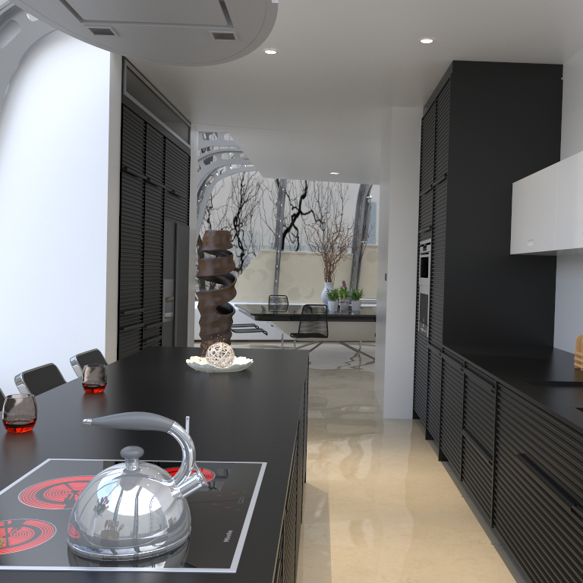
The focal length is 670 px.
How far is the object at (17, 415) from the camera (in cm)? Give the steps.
Edge pixels: (20, 393), (20, 432)
Real size ≈ 11.6 cm
Size in the image = 432 - 393 = 39 px
Distance = focal length × real size / size in the image = 670 × 11.6 / 39 = 199.3 cm
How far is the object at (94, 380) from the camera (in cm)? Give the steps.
Edge pixels: (94, 363), (94, 392)
Real size ≈ 11.6 cm
Size in the image = 392 - 363 = 29 px
Distance = focal length × real size / size in the image = 670 × 11.6 / 29 = 268.0 cm
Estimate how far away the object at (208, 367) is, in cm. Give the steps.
Edge pixels: (186, 362), (252, 363)
Real size ≈ 33.4 cm
Size in the image = √((252 - 186)² + (363 - 362)²) = 66 px
Distance = focal length × real size / size in the image = 670 × 33.4 / 66 = 339.1 cm
